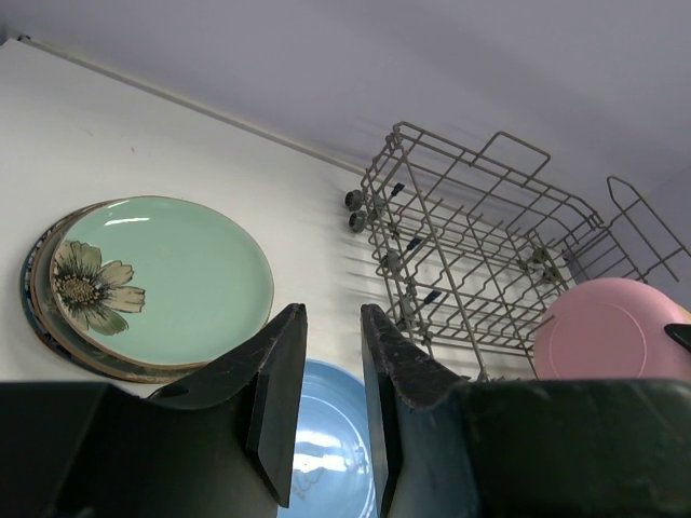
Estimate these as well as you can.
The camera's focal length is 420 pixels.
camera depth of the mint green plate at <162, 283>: 0.409 m
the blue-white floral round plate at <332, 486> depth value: 0.407 m
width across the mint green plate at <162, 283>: 0.195 m
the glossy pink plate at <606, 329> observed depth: 0.534 m
